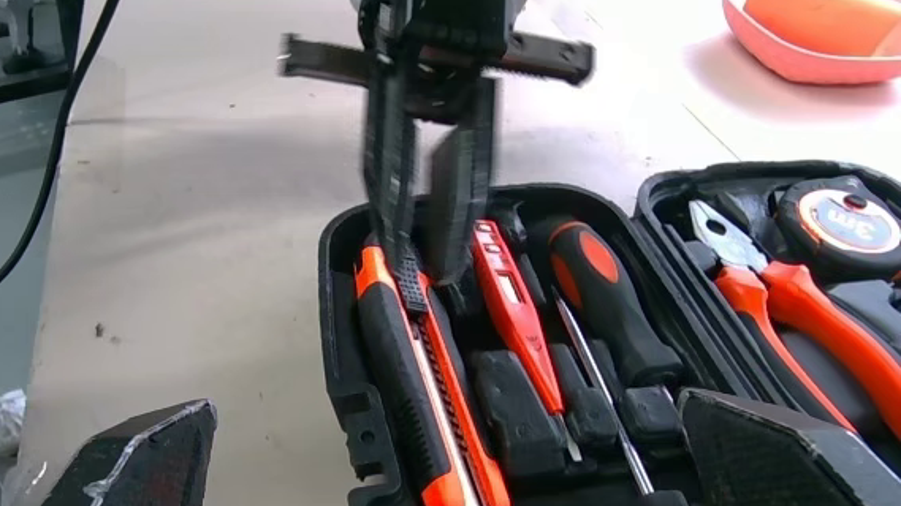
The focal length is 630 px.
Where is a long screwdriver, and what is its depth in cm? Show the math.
Position in the image: (596, 283)
Endpoints: (586, 321), (634, 289)
Size in the image = √((634 - 586)² + (321 - 289)²) = 58 px
Actual size ≈ 2.2 cm
Depth = focal length × actual size / size in the image = 630 × 2.2 / 58 = 23.9 cm
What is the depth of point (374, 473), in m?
0.200
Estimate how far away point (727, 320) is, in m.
0.232
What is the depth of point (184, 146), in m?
0.345
